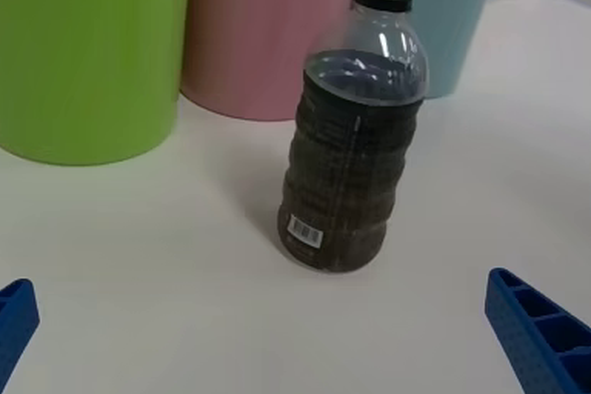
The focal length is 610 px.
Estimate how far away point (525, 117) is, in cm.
60.0
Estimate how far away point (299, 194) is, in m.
0.355
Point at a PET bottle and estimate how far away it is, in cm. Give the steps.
Position in the image: (350, 134)
Edge pixels: (300, 97), (414, 131)
Span in the image = √((414 - 300)² + (131 - 97)²) = 119 px
Physical span ≈ 6.6 cm
Distance from the camera = focal length · physical span / span in the image = 610 · 6.6 / 119 = 33.8 cm
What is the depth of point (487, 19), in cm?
85.1
